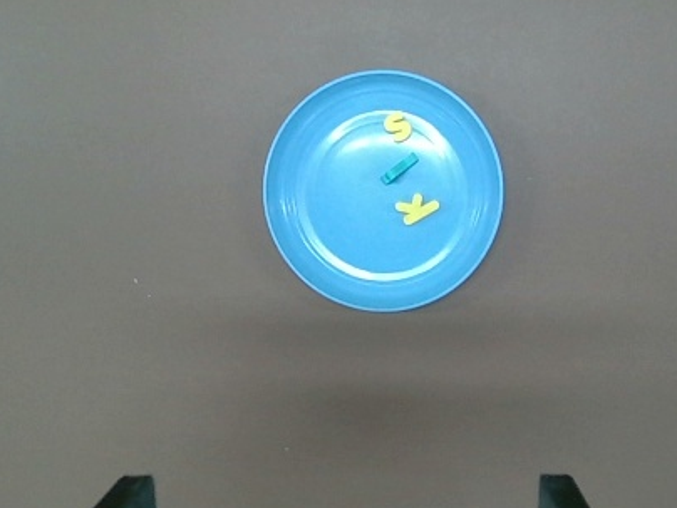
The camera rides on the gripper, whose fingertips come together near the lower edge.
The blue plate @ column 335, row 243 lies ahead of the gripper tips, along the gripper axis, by 40 centimetres.
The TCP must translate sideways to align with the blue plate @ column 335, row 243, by 4 centimetres left.
